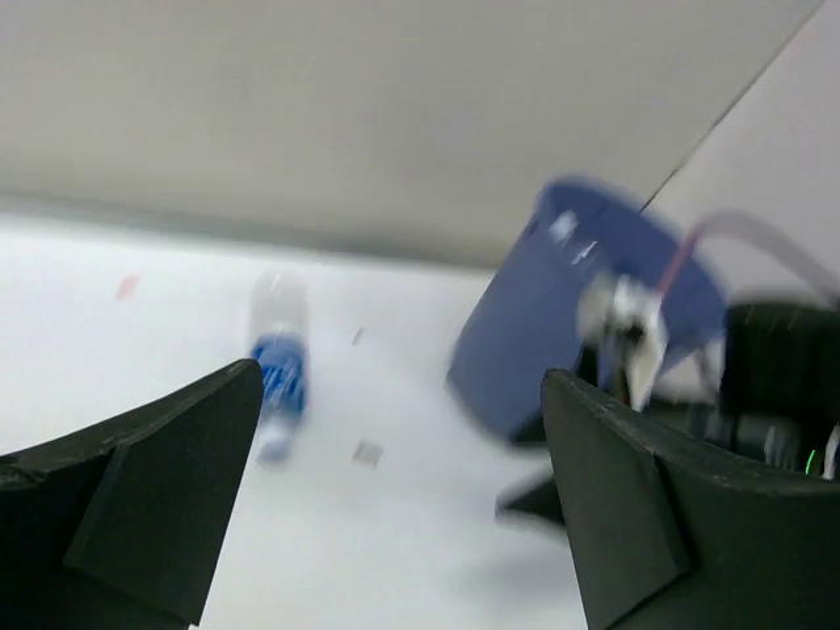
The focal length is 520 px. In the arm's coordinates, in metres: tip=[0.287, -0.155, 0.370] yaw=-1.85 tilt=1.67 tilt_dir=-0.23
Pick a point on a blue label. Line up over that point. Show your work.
Blue label: pixel (278, 355)
Going straight down, the gripper lands: below the picture
Error right in the picture: about -0.012 m
Error up in the picture: about 0.241 m
Picture right, in the arm's axes = (cos(yaw), sin(yaw)) = (cos(-1.85), sin(-1.85)) = (-0.276, -0.961)
Picture up, in the arm's axes = (-sin(yaw), cos(yaw)) = (0.961, -0.276)
Move = error right * picture right + error up * picture up = -0.012 * (-0.276, -0.961) + 0.241 * (0.961, -0.276) = (0.235, -0.055) m
Target = tip + move = (0.287, -0.155) + (0.235, -0.055) = (0.522, -0.210) m
Length of the move = sqrt(0.235^2 + (-0.055)^2) = 0.241 m
Lined up before the move (within 0.02 m)? 0.241 >= 0.02, so no
